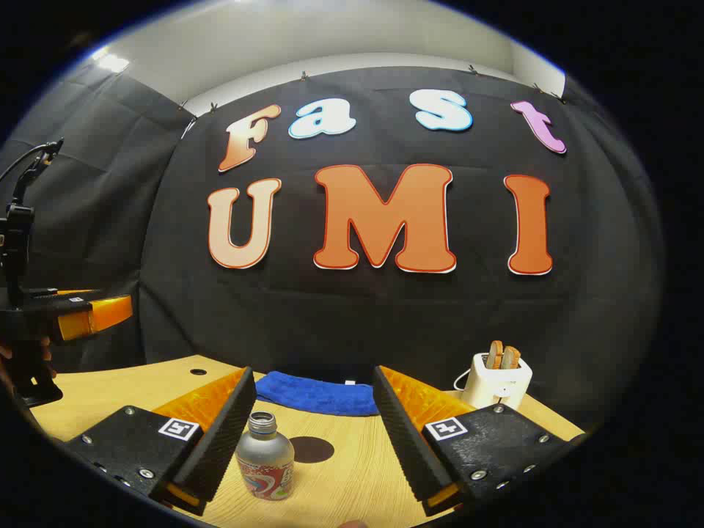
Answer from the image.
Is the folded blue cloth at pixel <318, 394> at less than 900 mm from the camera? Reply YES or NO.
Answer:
YES
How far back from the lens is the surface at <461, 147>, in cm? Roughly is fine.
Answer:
I'd estimate 59 cm.
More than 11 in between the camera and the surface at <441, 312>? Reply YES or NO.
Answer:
YES
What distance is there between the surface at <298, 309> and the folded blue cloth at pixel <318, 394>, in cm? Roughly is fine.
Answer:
Roughly 27 cm in a straight line.
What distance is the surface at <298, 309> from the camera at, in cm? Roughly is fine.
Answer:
Approximately 62 cm.
